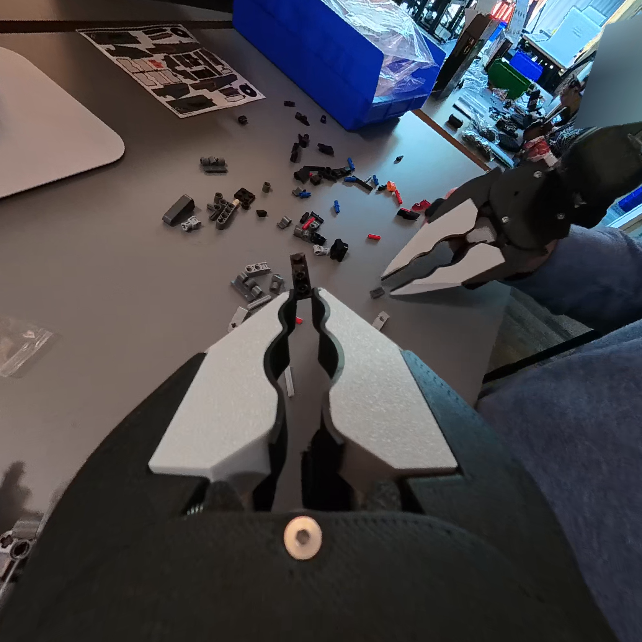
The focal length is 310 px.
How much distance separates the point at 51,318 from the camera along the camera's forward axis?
18.6cm

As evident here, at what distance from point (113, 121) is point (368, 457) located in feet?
1.24

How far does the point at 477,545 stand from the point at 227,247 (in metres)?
0.27

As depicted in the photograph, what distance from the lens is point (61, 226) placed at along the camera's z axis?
217 mm

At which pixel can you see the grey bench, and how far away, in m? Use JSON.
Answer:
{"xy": [77, 275], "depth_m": 0.205}

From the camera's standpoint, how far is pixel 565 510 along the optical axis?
18.1cm

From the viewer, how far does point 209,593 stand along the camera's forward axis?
0.04 m

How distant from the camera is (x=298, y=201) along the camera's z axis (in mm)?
344

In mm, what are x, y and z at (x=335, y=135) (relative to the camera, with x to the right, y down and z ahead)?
(19, -267, 450)

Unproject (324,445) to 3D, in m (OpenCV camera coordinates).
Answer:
(0.002, 0.088, 0.218)

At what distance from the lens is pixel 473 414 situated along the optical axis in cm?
7.7

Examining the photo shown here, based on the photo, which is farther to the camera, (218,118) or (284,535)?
(218,118)

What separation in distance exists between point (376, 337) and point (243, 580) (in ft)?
0.24

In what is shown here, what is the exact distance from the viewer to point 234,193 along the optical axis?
1.013 feet

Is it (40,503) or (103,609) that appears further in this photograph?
(40,503)

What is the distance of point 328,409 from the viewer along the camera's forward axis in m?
0.08

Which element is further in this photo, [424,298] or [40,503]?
[424,298]

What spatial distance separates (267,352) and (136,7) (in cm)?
58.0
